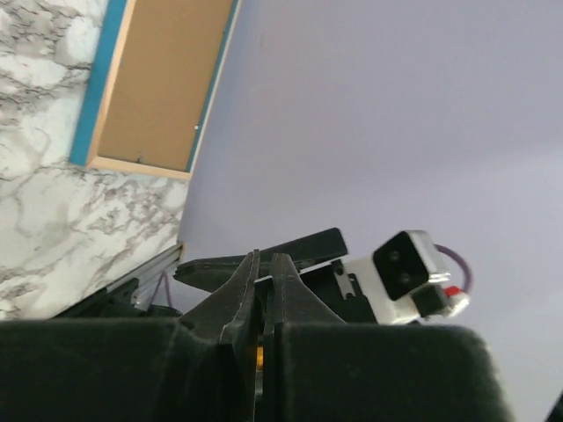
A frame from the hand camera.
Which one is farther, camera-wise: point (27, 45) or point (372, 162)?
point (372, 162)
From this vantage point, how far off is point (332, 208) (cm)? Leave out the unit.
77.0
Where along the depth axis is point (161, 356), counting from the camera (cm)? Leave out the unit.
3.2
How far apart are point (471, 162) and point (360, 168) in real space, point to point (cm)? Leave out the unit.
22.7
